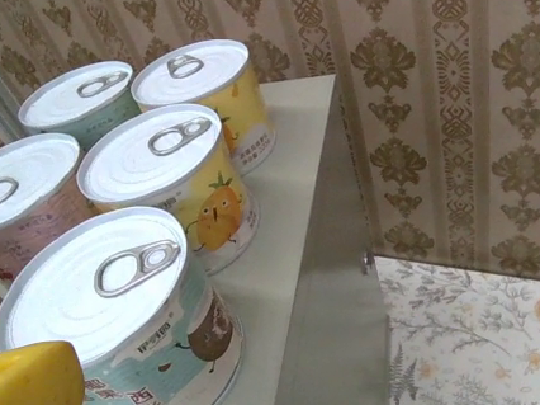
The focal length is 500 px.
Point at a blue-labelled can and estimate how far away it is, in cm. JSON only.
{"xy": [122, 328], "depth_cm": 16.5}
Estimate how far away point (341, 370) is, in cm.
32.0
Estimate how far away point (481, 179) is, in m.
0.562
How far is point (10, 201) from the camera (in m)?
0.241
